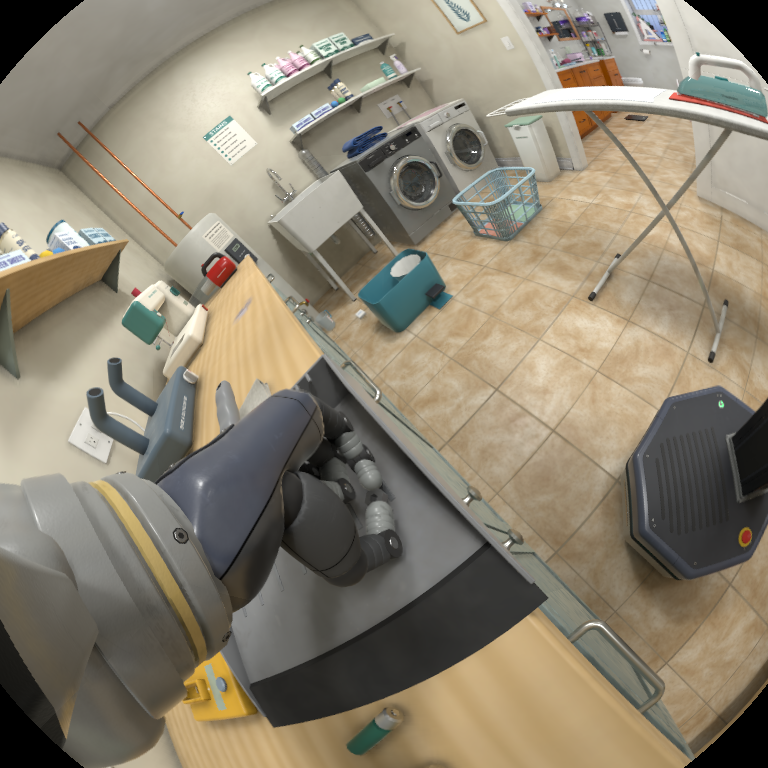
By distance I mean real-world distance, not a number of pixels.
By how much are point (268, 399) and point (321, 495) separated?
5.2cm

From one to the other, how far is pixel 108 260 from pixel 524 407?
6.181 feet

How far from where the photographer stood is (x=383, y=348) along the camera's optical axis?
67.24 inches

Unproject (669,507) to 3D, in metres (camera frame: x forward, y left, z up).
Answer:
(0.414, -0.677, -0.293)

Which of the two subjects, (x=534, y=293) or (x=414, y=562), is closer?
(x=414, y=562)

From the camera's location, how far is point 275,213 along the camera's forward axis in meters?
2.04

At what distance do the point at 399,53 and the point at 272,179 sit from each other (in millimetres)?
1921

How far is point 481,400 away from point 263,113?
2.66 m

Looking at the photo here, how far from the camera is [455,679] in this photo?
0.10 m

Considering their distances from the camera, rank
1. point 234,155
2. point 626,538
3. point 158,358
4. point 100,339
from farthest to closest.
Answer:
point 234,155 → point 158,358 → point 100,339 → point 626,538

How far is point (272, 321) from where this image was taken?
47.9cm

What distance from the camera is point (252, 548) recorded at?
6.3cm

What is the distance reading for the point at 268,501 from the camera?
0.08 meters

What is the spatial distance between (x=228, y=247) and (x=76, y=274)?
112.7 cm

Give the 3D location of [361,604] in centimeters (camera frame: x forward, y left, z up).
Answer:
(14.5, 1.4, -13.5)

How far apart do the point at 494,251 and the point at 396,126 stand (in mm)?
1764

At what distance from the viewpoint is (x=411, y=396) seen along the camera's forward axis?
139.9 centimetres

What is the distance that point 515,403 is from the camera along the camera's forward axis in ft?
3.54

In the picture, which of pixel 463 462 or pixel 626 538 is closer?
pixel 626 538

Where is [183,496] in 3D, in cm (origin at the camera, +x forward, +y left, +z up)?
(6.1, 5.3, -3.0)

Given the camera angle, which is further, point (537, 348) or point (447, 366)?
point (447, 366)

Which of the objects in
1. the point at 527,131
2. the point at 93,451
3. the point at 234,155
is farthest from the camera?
the point at 234,155

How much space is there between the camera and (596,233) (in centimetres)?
122.8
